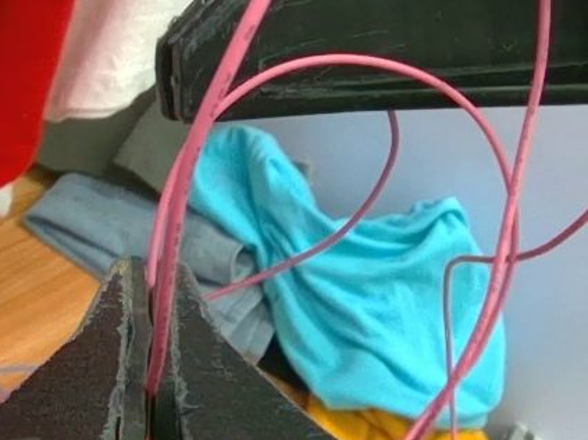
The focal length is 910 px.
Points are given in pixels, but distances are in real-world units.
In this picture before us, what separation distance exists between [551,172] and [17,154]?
1.518 ft

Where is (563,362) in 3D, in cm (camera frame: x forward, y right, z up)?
(82.0, 22.5, -12.1)

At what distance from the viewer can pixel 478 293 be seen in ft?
2.538

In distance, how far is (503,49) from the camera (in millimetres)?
151

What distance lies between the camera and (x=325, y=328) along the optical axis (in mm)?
719

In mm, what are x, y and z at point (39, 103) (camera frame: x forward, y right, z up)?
(454, -133, 61)

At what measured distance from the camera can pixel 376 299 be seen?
2.391ft

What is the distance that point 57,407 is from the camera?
8.5cm

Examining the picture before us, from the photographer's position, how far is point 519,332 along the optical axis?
82.5 centimetres

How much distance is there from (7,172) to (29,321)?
18.9 centimetres

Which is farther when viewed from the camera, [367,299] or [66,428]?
[367,299]

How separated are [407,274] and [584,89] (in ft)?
1.958

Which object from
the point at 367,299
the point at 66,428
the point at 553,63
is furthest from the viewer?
the point at 367,299

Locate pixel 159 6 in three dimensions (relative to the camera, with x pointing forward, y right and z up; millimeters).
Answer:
(478, -74, 116)

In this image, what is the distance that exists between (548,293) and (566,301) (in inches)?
0.61

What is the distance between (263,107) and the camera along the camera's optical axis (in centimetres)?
13.5

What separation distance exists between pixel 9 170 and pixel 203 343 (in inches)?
15.54

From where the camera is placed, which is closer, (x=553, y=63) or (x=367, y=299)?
(x=553, y=63)

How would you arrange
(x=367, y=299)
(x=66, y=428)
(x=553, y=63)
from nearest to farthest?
(x=66, y=428)
(x=553, y=63)
(x=367, y=299)

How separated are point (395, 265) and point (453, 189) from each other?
0.351ft

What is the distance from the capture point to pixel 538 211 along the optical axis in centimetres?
78.1

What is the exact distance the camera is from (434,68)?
147 millimetres
